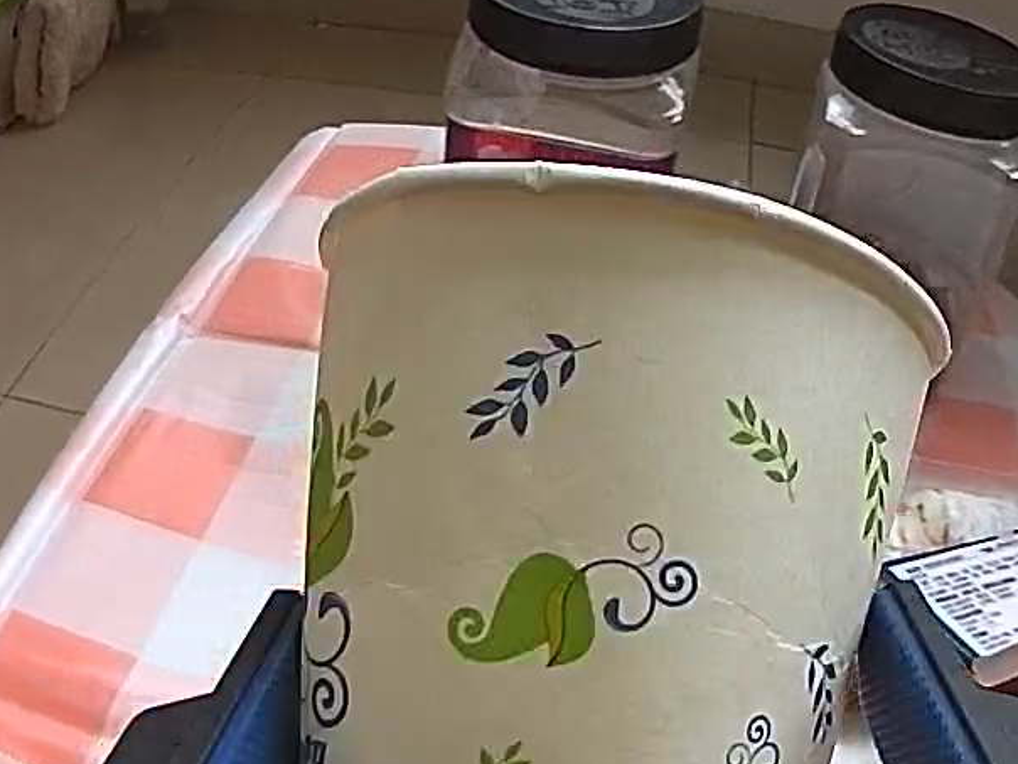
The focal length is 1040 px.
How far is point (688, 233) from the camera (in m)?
0.098
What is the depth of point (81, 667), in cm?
32.2
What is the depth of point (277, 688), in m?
0.100
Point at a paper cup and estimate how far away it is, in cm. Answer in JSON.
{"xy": [610, 410], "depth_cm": 9.5}
